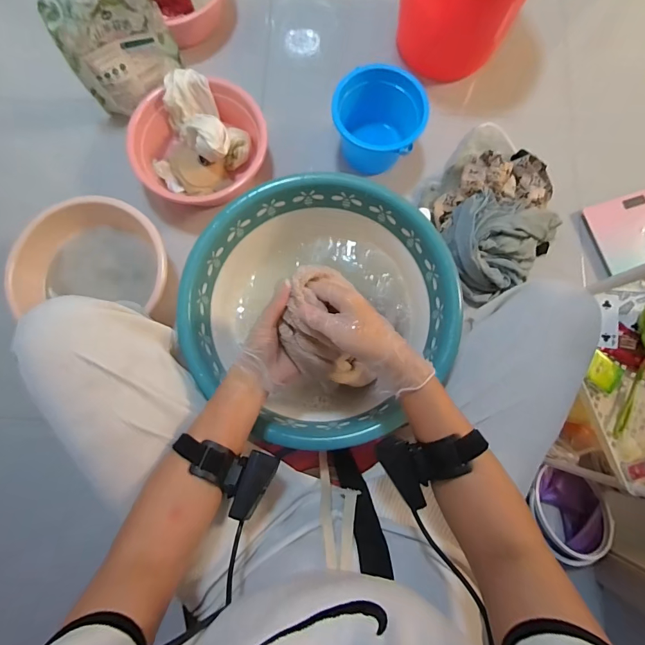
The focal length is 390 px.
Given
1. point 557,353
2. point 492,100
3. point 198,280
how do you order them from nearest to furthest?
point 557,353 → point 198,280 → point 492,100

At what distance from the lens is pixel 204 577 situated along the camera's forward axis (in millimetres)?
429

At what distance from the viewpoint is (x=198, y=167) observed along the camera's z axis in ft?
2.920

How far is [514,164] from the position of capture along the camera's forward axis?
0.909m

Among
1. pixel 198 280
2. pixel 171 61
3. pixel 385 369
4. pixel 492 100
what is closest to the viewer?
pixel 385 369

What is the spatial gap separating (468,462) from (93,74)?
1.033 metres

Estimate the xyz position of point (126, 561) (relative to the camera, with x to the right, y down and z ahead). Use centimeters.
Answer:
(-16.9, 20.6, 33.6)

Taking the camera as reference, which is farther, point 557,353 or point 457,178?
point 457,178

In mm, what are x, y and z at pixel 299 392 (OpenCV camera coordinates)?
(-35, 107, 598)

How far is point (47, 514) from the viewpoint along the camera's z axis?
112.6cm

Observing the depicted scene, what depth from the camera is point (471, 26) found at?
0.850 m

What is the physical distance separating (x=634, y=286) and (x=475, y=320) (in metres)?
0.308

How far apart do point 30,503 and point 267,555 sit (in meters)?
1.063

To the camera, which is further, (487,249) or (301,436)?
(487,249)

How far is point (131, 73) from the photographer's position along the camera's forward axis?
874mm

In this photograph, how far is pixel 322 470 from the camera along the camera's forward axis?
1.821ft

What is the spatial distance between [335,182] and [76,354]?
0.386m

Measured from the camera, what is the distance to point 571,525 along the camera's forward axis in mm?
815

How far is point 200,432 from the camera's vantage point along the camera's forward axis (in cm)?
41.3

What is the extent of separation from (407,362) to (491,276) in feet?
1.817

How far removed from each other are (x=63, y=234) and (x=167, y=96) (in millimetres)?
382

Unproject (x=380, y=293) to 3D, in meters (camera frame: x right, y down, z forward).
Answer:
(0.092, -0.046, 0.621)

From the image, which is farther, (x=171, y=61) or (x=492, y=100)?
(x=492, y=100)
